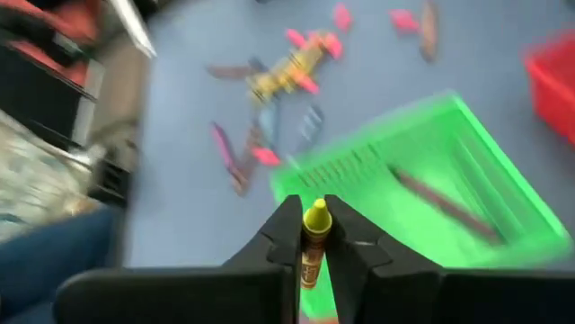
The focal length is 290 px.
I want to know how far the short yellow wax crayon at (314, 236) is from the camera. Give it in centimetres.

8.6 cm

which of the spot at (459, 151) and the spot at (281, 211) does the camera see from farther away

the spot at (459, 151)

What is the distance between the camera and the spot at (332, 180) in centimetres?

25.6 cm

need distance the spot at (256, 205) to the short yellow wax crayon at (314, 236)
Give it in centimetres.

22.4 cm

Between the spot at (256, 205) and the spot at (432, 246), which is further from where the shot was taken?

the spot at (256, 205)

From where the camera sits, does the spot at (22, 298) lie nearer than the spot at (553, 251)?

no

